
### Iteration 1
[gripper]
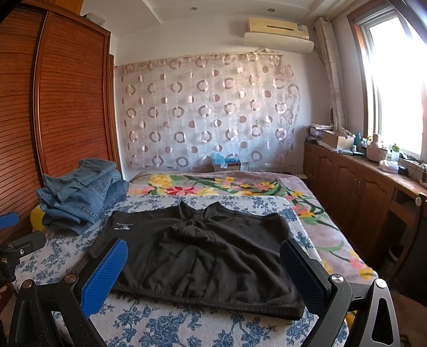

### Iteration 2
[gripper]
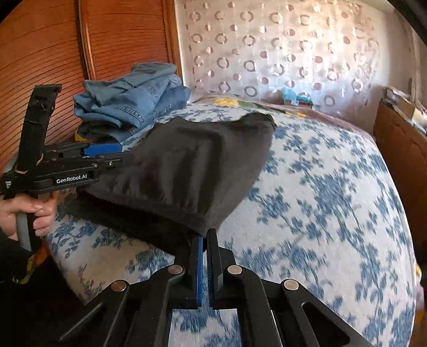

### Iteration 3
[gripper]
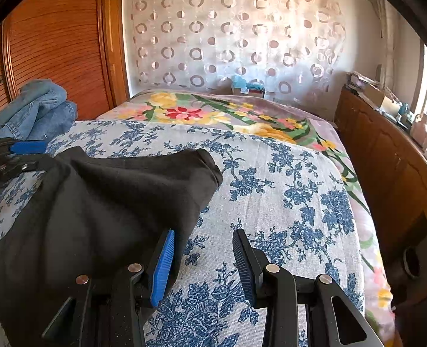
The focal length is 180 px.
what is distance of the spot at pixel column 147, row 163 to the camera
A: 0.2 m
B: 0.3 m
A
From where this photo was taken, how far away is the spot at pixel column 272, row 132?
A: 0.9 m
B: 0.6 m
A
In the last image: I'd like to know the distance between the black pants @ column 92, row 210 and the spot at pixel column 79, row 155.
0.1 m
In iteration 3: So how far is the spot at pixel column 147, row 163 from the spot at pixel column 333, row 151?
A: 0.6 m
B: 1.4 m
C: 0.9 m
C
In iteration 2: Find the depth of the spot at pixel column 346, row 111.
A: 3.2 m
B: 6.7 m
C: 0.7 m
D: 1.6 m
D
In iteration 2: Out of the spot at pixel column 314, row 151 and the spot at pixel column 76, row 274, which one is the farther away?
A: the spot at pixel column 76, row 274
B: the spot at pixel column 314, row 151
B
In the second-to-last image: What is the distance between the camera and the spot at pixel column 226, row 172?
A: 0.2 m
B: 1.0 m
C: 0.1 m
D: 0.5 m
A
